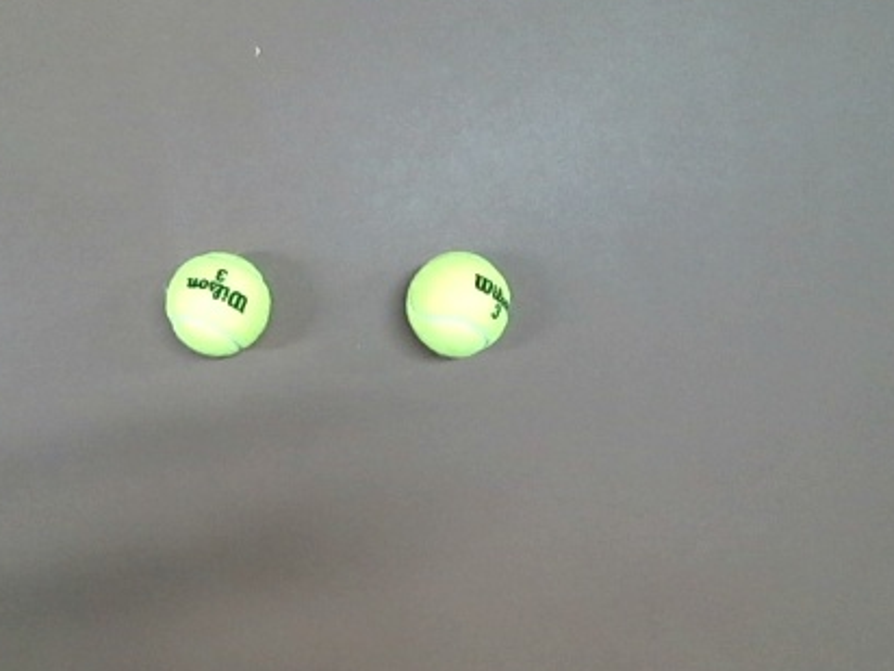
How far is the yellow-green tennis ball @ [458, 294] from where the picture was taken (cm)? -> 53
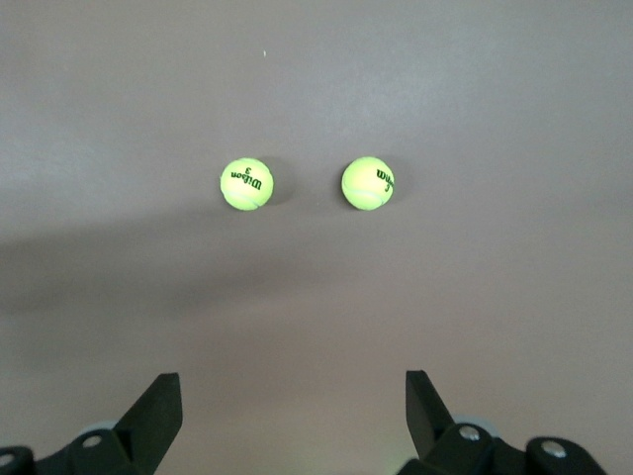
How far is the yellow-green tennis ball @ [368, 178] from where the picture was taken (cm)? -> 48
